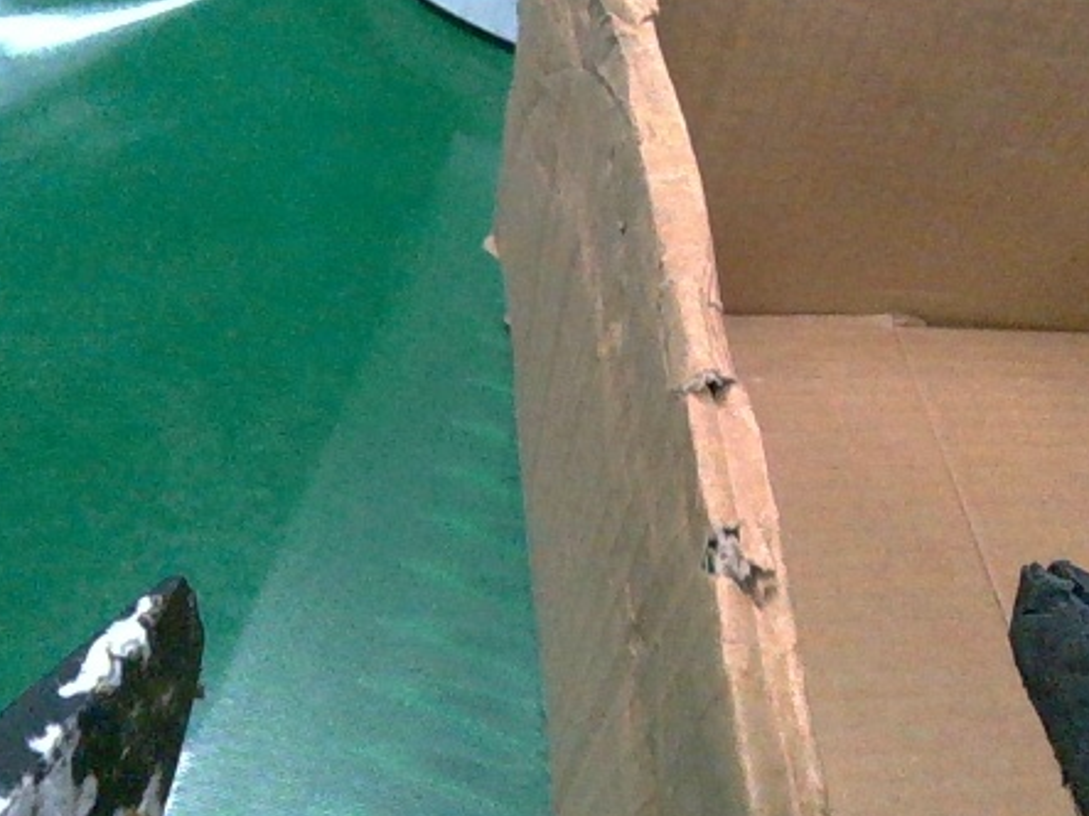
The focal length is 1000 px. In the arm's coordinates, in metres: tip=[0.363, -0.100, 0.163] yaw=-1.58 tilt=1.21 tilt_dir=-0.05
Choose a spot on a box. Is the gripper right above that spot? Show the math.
Box: pixel (900, 175)
Where the gripper would land: below the picture
Error right in the picture ≈ 0.133 m
Error up in the picture ≈ 0.222 m
Picture right, in the arm's axes = (cos(yaw), sin(yaw)) = (cos(-1.58), sin(-1.58)) = (-0.009, -1.000)
Picture up, in the arm's axes = (-sin(yaw), cos(yaw)) = (1.000, -0.009)
Move = error right × picture right + error up × picture up = 0.133 × (-0.009, -1.000) + 0.222 × (1.000, -0.009) = (0.221, -0.135) m
New position = tip + move = (0.363, -0.100) + (0.221, -0.135) = (0.584, -0.235) m
Distance to move = √(0.221² + (-0.135)²) = 0.259 m
Lined up (within 0.02 m)? 0.259 ≥ 0.02, so no
